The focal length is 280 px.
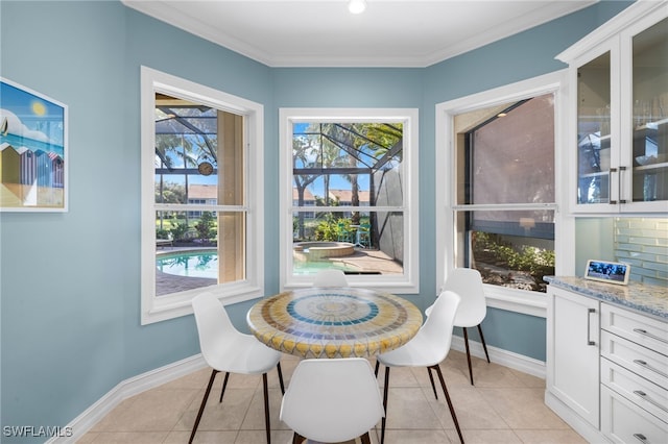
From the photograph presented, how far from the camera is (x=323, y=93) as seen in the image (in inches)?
114

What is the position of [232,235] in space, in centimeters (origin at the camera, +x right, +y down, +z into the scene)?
(-104, 13, 282)

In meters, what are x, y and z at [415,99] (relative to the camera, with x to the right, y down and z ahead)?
(0.86, -1.29, 2.91)

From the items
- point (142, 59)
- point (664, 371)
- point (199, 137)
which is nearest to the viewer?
point (664, 371)

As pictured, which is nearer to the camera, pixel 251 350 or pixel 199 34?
pixel 251 350

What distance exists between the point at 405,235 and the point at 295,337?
6.41ft

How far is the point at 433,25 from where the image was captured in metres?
2.42

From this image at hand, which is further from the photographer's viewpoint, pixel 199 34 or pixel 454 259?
pixel 454 259

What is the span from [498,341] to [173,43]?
3.85 meters

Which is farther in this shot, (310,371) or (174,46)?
(174,46)

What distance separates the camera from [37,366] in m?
1.49

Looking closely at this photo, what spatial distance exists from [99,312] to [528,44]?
390cm

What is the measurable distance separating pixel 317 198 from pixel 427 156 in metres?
1.24

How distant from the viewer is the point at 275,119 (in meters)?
2.91

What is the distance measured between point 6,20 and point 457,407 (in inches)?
135

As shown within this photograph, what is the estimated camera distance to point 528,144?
248 cm

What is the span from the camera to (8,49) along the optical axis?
1369 mm

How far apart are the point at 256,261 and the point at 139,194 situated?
1.17m

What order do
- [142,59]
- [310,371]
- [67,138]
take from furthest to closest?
[142,59] → [67,138] → [310,371]

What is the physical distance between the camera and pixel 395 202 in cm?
303

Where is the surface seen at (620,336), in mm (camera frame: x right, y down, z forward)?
(1528, 610, 1476)

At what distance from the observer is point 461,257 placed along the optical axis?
9.49 feet

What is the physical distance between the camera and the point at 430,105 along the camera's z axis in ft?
9.45
